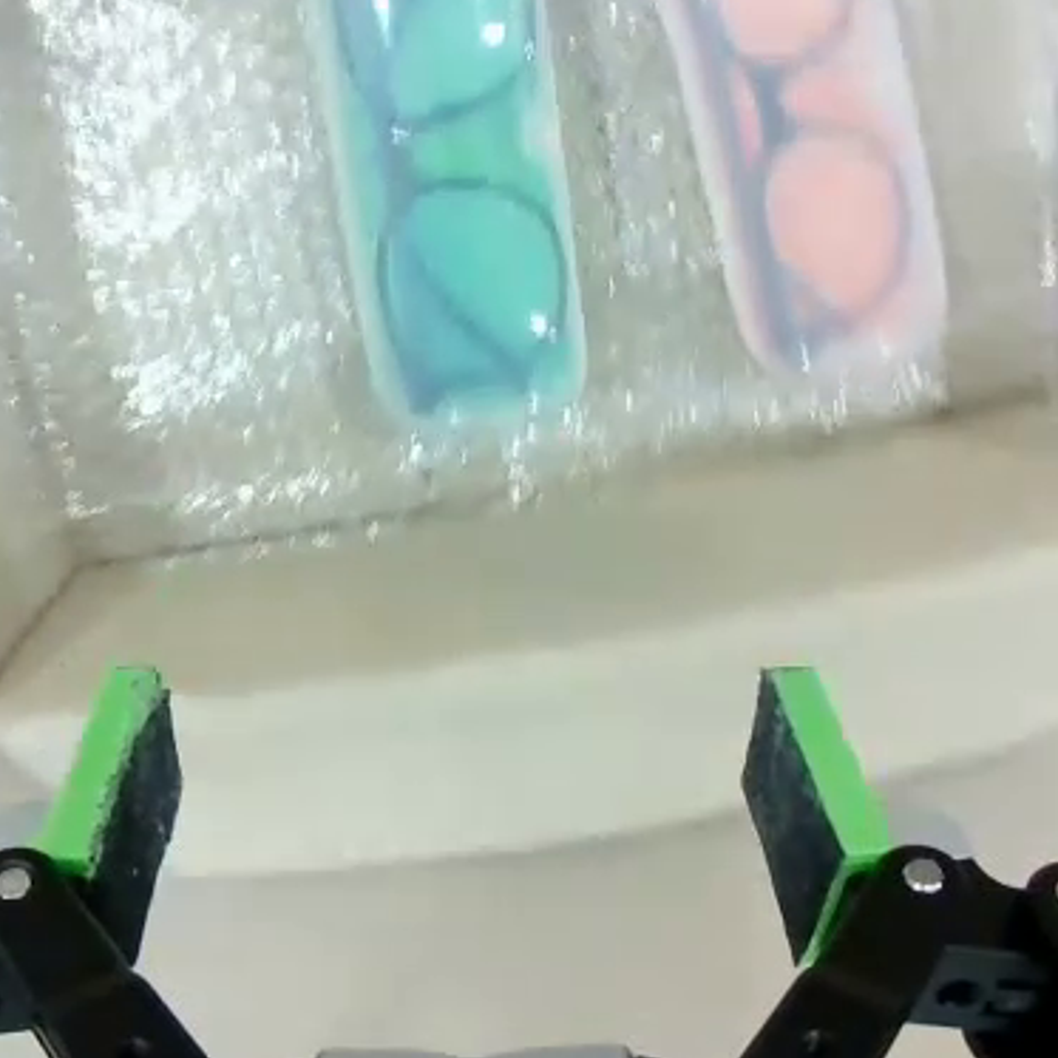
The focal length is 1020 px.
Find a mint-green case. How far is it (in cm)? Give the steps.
Pixel: (446, 134)
Endpoints: (332, 155), (555, 126)
Span in pixels = sqrt((555 - 332)^2 + (155 - 126)^2) = 225 px
Real span: about 6.0 cm
Depth = focal length * real span / span in pixels = 1020 * 6.0 / 225 = 27.2 cm
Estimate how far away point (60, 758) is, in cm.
24.8
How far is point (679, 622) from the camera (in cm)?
23.3
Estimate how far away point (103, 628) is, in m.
0.280
